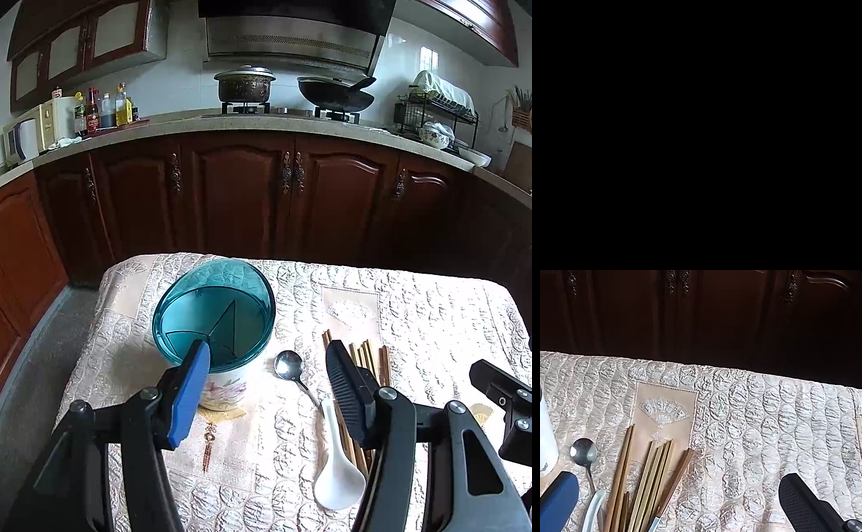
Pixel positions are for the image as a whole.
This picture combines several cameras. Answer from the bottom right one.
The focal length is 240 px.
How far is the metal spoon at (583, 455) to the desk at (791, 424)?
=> 32.0 cm
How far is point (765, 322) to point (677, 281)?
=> 37.5 cm
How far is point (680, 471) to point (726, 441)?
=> 8.9 cm
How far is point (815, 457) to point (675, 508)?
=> 22.7 cm
